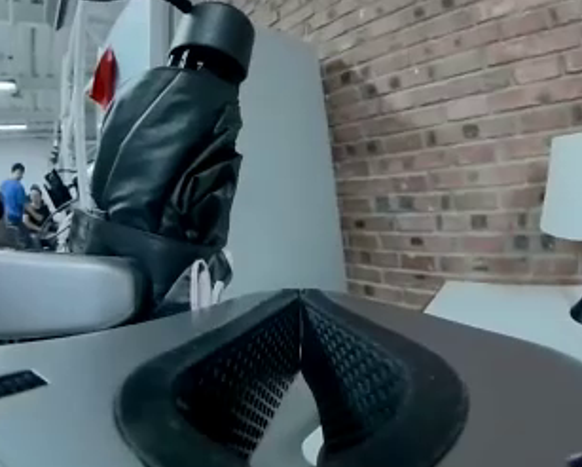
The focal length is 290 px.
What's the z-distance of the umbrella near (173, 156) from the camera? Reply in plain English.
I'd estimate 11.2 centimetres.
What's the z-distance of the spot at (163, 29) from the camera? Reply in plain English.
I'd estimate 43.4 centimetres.
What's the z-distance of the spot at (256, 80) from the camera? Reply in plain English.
I'd estimate 61.7 centimetres.
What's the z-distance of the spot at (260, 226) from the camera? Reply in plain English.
I'd estimate 67.1 centimetres.
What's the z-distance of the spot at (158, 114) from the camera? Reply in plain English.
I'd estimate 10.8 centimetres.
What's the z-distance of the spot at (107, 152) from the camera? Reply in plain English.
I'd estimate 11.3 centimetres.
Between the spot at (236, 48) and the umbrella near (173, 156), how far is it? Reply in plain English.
About 6.2 centimetres.
